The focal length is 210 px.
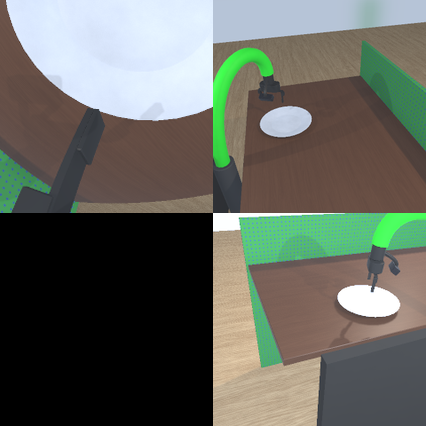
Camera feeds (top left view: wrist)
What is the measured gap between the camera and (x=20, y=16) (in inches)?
8.10

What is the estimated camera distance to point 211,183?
38.1 centimetres

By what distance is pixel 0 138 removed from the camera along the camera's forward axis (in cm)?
52.3

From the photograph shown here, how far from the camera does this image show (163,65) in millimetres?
206

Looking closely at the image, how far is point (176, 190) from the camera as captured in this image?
435 millimetres

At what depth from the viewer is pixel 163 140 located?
30.6 cm

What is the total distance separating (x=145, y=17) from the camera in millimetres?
175

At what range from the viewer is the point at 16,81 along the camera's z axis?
1.041ft
